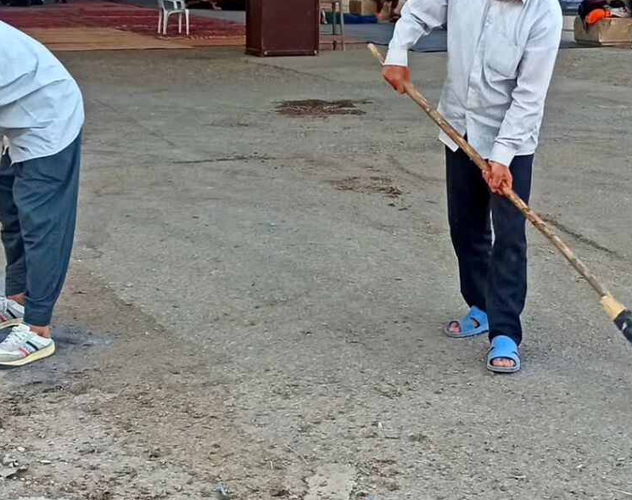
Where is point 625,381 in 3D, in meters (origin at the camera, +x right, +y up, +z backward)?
(1.16, -0.49, -4.49)

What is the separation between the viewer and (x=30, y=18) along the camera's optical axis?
28201 mm

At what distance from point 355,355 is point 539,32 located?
4.76 feet

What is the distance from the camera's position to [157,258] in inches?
241

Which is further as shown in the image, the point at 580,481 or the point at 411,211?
the point at 411,211

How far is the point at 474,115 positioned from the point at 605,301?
2.79 ft

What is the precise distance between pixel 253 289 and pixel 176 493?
2.13 metres

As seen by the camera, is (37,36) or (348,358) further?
(37,36)

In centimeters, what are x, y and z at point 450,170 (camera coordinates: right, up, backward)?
(54, 32, -474)

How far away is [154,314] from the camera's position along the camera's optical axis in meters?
5.22

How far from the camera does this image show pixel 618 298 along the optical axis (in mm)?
5524

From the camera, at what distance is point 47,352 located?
15.2 feet

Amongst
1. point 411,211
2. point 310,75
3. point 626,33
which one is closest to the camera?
point 411,211

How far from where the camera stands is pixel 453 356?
4736mm

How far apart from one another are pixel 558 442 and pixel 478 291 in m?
1.14

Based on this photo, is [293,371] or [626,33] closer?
[293,371]

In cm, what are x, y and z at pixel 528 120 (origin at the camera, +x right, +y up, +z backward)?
(78, 48, -434)

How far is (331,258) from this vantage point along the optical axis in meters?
6.15

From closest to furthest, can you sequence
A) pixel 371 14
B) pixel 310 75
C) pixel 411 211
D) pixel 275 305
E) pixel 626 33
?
pixel 275 305 < pixel 411 211 < pixel 310 75 < pixel 626 33 < pixel 371 14

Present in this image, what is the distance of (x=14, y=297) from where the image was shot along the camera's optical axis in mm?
5024

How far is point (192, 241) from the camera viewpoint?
648cm

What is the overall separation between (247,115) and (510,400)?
7.46 meters

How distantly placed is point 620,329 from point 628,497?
94 centimetres
